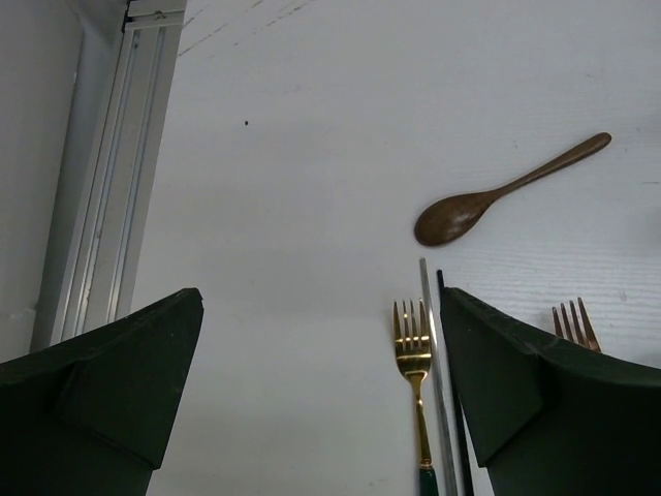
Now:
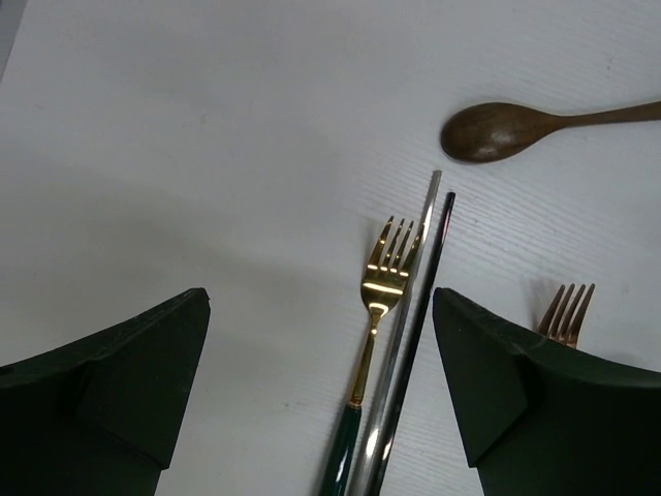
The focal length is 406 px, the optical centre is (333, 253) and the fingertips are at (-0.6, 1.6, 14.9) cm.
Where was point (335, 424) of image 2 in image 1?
[416, 490]
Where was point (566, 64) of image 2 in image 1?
[483, 156]
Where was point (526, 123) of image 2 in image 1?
[468, 204]
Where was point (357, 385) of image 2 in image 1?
[423, 448]
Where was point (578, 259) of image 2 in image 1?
[567, 284]
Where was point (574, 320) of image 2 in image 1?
[585, 331]
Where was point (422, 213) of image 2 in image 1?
[423, 292]
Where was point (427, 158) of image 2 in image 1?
[410, 253]
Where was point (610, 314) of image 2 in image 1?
[622, 321]
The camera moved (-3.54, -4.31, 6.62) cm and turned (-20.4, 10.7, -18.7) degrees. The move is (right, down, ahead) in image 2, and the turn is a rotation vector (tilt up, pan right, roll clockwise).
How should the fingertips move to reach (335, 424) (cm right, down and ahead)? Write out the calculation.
Match in image 1: (416, 490)
Lens distortion: small
Corrected for the turn = (416, 490) rotated by (20.4, -10.7, 18.7) degrees = (286, 325)
Shift in y = 325 − 424 = -99 px
Pixels from centre = 325 − 253 = 72 px
Depth = (focal length × move down − pixels from centre × move ahead) ÷ shift = (406 × (-4.31) − 72 × 6.62) ÷ (-99) = (-1749.86 − 476.64) ÷ (-99) = -2226.5 ÷ (-99) = 22.5 cm
Right of the camera = (x − centre x) × depth ÷ focal length = (335 − 333) × 22.5 ÷ 406 = 0.1 cm
Down from the camera = (y − centre y) × depth ÷ focal length = (424 − 253) × 22.5 ÷ 406 = 9.5 cm
Offset = (right, down, depth) − fingertips = (0.1, 9.5, 22.5) − (-0.6, 1.6, 14.9) = (0.7, 7.9, 7.6) cm
Would the fingertips close on that exact spot? no
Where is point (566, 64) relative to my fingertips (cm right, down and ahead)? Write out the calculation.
Match in image 1: (483, 156)
Lens distortion: small
Corrected for the turn = (483, 156) rotated by (20.4, -10.7, 18.7) degrees = (465, 45)
Shift in x = 465 − 566 = -101 px
Pixels from centre = 465 − 333 = 132 px
Depth = (focal length × move right − pixels from centre × move ahead) ÷ shift = (406 × (-3.54) − 132 × 6.62) ÷ (-101) = (-1437.24 − 873.84) ÷ (-101) = -2311.08 ÷ (-101) = 22.9 cm
Right of the camera ≈ 13.3 cm
Down from the camera ≈ -10.8 cm
Offset = (right, down, depth) − fingertips = (13.3, -10.8, 22.9) − (-0.6, 1.6, 14.9) = (13.9, -12.4, 8.0) cm
Would the fingertips close on that exact spot? no
